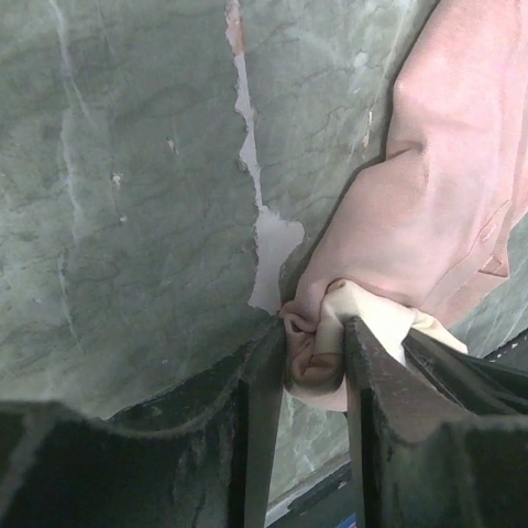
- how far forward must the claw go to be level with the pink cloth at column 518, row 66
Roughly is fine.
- 63 mm from the fingertips.
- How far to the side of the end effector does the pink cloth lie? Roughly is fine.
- Something like 65 mm right.
